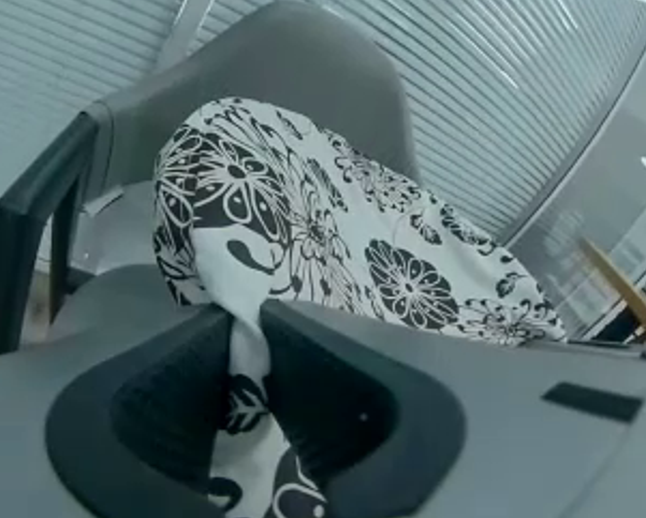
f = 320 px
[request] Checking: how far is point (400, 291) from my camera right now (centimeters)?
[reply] I'd estimate 27.5cm.
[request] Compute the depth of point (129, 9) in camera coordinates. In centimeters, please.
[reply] About 32.0cm.
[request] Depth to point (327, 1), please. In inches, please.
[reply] It's 16.3in away.
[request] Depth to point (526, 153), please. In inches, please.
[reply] It's roughly 31.5in from the lens.
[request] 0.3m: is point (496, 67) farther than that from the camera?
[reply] Yes.
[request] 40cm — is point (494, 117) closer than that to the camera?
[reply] No.
